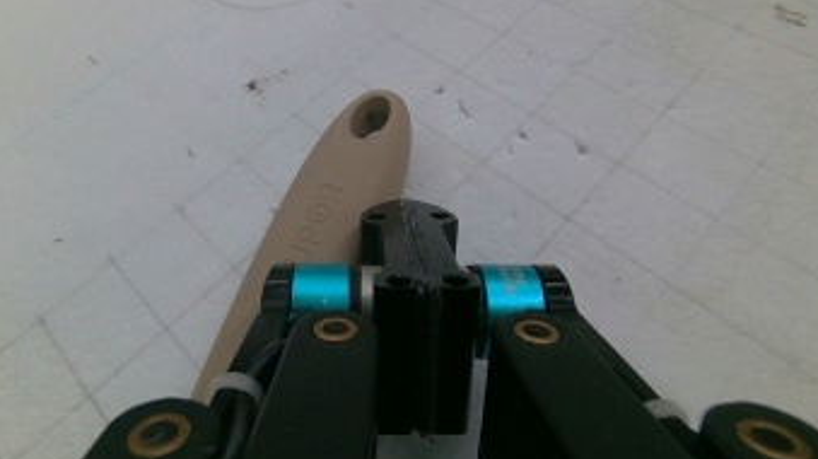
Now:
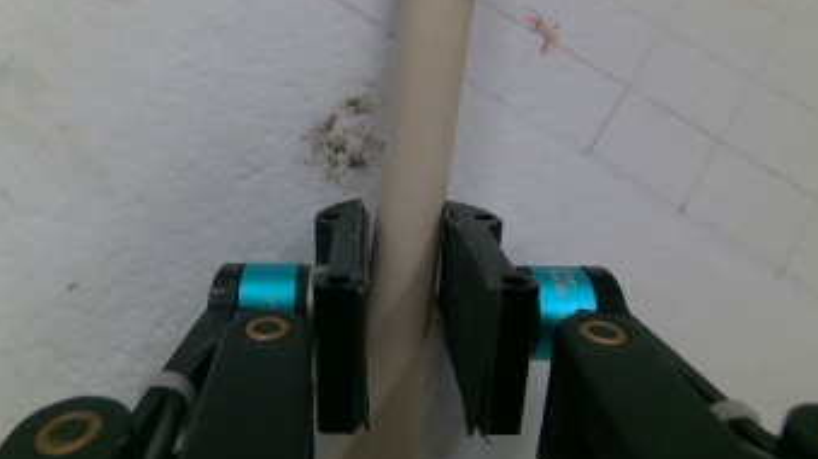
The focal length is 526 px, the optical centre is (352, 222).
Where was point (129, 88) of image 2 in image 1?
out of view
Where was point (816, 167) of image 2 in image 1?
out of view
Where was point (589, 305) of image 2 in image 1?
on the gripper
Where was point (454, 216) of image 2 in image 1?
on the gripper
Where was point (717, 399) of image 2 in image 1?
on the gripper
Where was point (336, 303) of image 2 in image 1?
on the gripper
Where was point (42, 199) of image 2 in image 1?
out of view
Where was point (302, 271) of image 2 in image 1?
on the gripper
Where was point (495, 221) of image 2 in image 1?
on the gripper
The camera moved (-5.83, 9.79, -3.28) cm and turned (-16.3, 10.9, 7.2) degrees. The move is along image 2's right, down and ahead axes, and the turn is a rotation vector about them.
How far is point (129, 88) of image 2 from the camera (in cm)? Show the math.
Match in image 1: out of view, so can't triangulate
Depth by eye ~ 12.3 cm
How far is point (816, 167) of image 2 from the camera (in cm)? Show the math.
Match in image 1: out of view, so can't triangulate
Depth by eye ~ 12.0 cm
